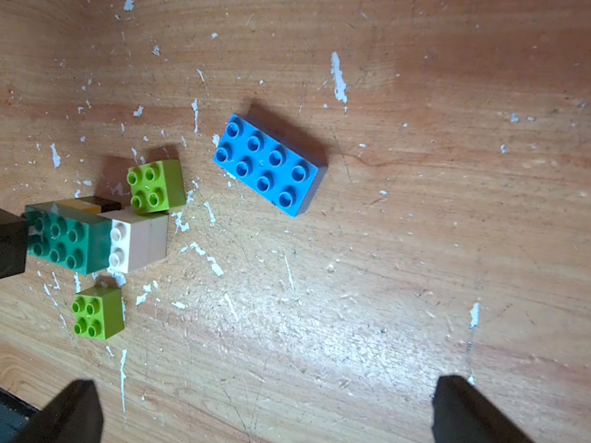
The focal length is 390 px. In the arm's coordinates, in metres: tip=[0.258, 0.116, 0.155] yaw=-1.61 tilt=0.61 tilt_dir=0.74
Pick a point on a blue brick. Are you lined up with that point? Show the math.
Blue brick: pixel (275, 172)
Going straight down, the gripper lands at: (378, 263)
Offset right in the picture ≈ -0.055 m
Offset up in the picture ≈ 0.048 m
Picture right, in the arm's axes = (cos(yaw), sin(yaw)) = (cos(-1.61), sin(-1.61)) = (-0.039, -0.999)
Picture up, in the arm's axes = (-sin(yaw), cos(yaw)) = (0.999, -0.039)
Move = offset right × picture right + offset up × picture up = -0.055 × (-0.039, -0.999) + 0.048 × (0.999, -0.039) = (0.050, 0.053) m
Target = tip + move = (0.258, 0.116) + (0.050, 0.053) = (0.308, 0.169) m
Distance to move = √(0.050² + 0.053²) = 0.073 m
Lined up (within 0.02 m)? 0.073 ≥ 0.02, so no
